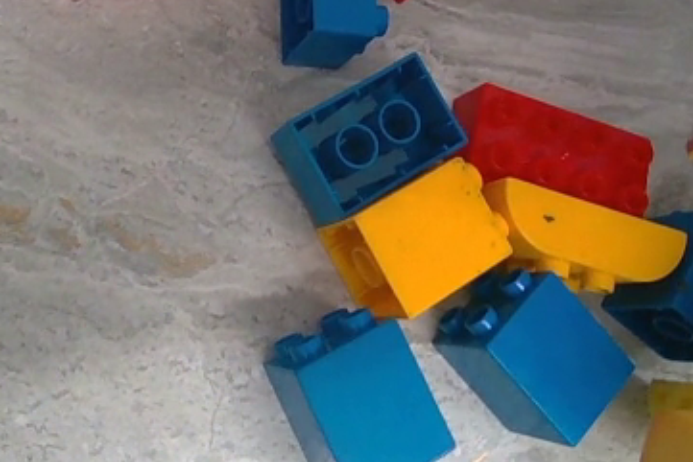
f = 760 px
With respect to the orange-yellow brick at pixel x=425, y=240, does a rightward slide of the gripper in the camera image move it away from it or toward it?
Toward it
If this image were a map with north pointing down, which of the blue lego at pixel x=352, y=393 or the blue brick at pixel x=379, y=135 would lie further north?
The blue lego
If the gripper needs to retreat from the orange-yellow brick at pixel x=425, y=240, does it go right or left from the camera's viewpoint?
Left
